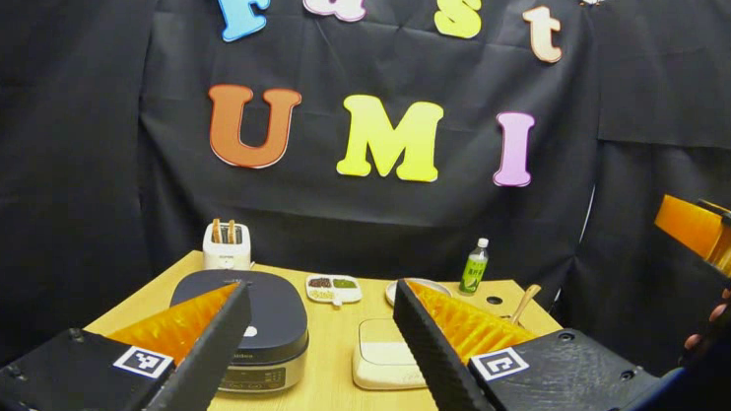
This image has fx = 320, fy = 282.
please estimate depth for pixel (194, 205)
[mm] Roughly is fine. Don't use digits.
Nine hundred thirty-three millimetres

In three-dimensional space, how far apart are pixel (194, 205) and pixel (384, 89) (mm)? Roughly is fine. Don't use digits.
Seven hundred sixty-one millimetres

In three-dimensional space, how far apart are pixel (158, 64) and pixel (322, 100) (mm)? Roughly is fine. Don't use digits.
Five hundred ninety-eight millimetres

Please determine how far apart pixel (381, 134) and pixel (187, 6) are. [mm] Roughly is fine. Don't use digits.
Eight hundred sixty-seven millimetres

